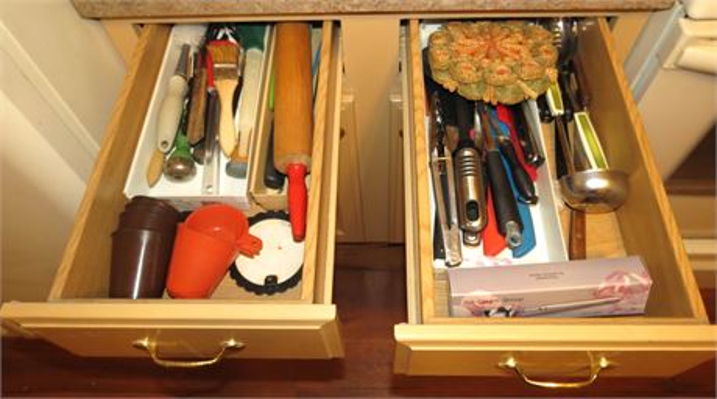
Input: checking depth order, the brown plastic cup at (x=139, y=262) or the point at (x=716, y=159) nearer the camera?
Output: brown plastic cup at (x=139, y=262)
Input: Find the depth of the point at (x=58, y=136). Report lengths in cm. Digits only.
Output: 91.0
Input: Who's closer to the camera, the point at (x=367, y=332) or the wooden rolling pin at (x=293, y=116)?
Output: wooden rolling pin at (x=293, y=116)
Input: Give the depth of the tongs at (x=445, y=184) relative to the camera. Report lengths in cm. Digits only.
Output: 88.2
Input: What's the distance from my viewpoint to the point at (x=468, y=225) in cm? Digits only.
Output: 84.5
